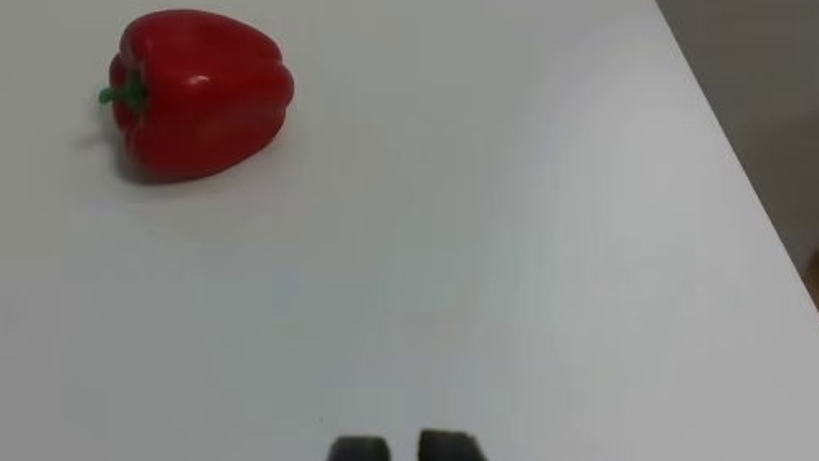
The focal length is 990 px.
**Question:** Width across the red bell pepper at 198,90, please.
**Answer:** It's about 0.090 m across.

